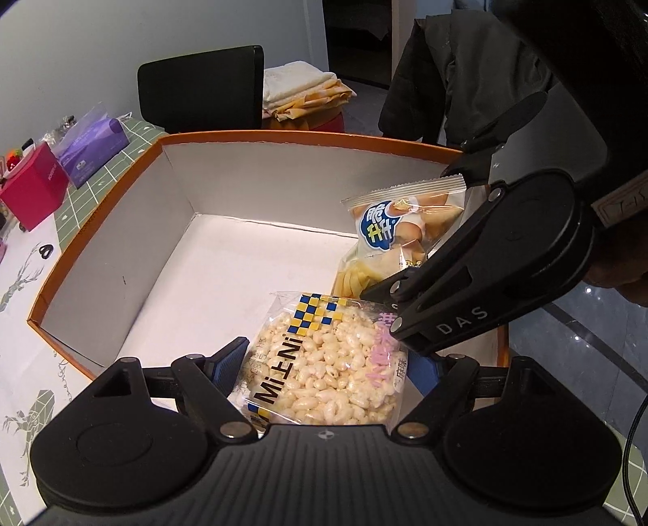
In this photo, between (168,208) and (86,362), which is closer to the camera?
(86,362)

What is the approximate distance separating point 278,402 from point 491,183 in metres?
0.126

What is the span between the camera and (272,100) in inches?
29.36

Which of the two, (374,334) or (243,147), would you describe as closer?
(374,334)

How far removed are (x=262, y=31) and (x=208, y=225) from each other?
970 mm

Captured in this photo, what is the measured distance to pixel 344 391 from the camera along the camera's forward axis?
118 millimetres

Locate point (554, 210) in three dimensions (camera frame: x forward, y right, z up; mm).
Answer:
(63, 61, 16)

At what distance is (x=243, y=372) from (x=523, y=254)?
120 mm

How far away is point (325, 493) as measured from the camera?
4.3cm

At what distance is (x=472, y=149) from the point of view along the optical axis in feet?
0.540

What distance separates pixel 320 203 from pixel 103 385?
239 mm

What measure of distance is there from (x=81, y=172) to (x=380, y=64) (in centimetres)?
254.3

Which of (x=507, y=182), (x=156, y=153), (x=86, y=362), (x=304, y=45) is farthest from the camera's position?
(x=304, y=45)

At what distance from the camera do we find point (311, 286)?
0.902 feet

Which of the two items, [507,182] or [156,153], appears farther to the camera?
[156,153]

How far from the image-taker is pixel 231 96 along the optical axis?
1.492 feet

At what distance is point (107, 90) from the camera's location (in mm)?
575

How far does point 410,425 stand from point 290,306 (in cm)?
10.6

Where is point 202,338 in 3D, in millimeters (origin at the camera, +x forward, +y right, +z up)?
(248, -110, -61)

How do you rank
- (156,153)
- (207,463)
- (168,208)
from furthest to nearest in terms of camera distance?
(168,208) > (156,153) > (207,463)

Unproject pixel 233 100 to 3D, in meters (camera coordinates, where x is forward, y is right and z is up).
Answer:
(0.457, -0.165, 0.300)

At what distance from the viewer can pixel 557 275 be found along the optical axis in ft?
0.202

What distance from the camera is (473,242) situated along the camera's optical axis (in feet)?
0.349
